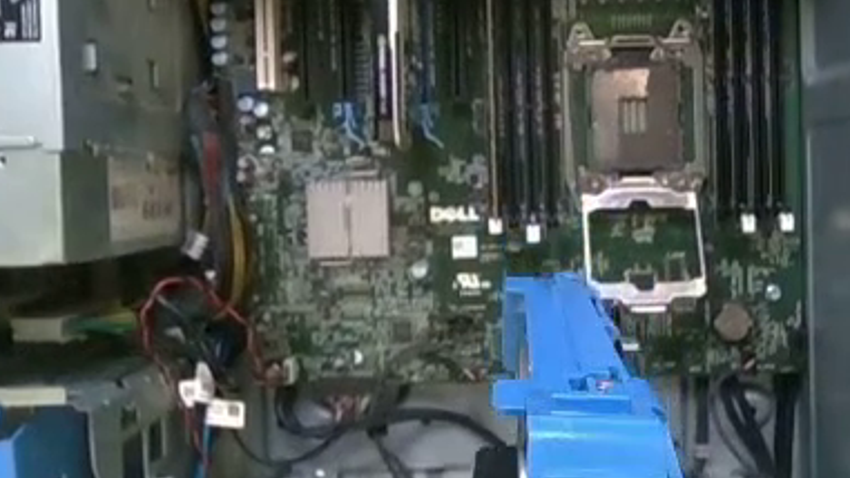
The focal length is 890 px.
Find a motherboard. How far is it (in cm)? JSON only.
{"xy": [503, 65], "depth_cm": 49.6}
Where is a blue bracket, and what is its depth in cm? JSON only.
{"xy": [3, 470], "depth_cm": 36.1}
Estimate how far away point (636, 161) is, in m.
0.497
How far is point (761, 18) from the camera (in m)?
0.496
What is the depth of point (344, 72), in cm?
49.5
